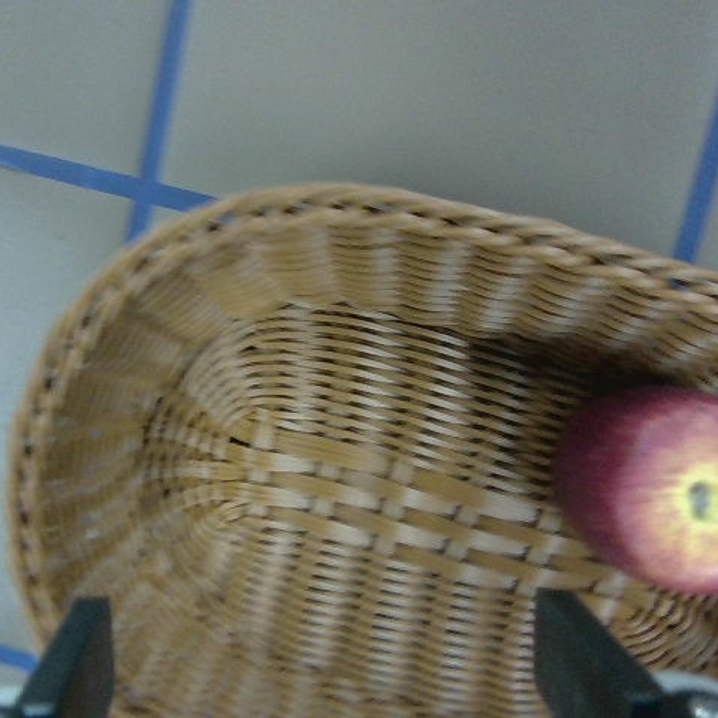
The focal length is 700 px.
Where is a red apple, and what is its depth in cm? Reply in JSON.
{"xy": [648, 459], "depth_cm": 24.7}
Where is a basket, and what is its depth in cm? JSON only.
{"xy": [289, 422], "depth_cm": 30.4}
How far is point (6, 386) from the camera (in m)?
0.329
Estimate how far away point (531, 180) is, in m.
0.298
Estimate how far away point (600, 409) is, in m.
0.270
